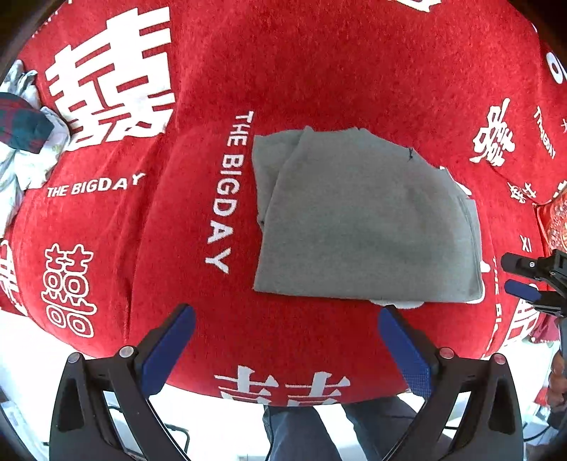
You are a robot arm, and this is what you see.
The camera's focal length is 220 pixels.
The actual distance between the spot at pixel (332,110) and the spot at pixel (263,273) is close to 304mm.
The z-distance from the camera to the spot at pixel (263,273) is 259mm.
A string stretched from the spot at pixel (293,394) to the spot at pixel (255,218) would measure 268mm.
Measured point to point, the spot at pixel (427,173) and the spot at pixel (398,239) are 189mm apart.
The distance from the camera to the spot at pixel (332,110) is 334mm.
The estimated depth of the spot at pixel (398,239) from the camera is 293mm.
The spot at pixel (465,244) has a depth from the camera of 317mm.
The camera sees the spot at pixel (255,218) at a depth of 303mm.
